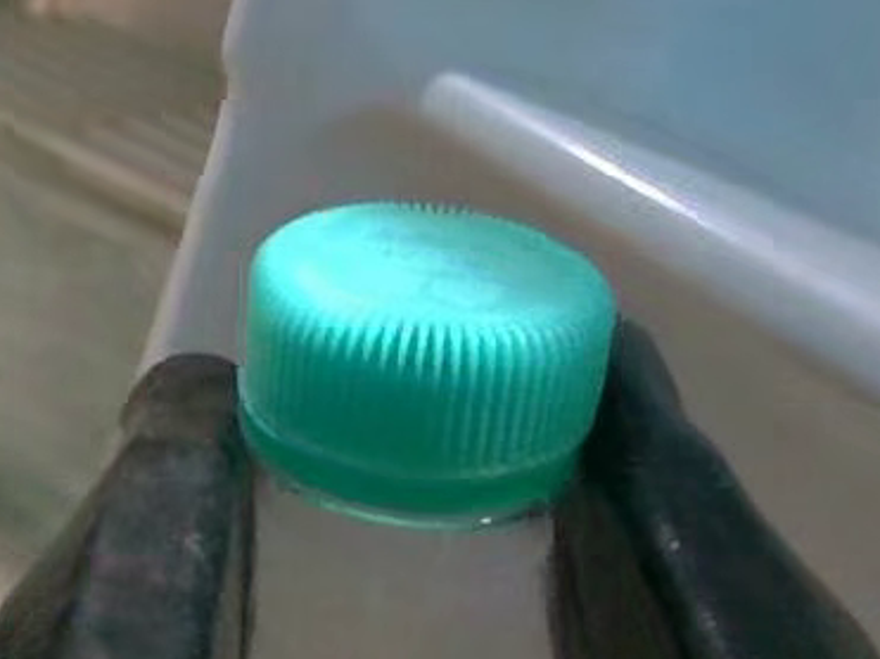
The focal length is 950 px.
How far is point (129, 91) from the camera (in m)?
0.54
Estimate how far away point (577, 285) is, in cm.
8.0
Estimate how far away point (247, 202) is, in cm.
15.6
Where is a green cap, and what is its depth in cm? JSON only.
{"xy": [421, 378], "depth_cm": 6.8}
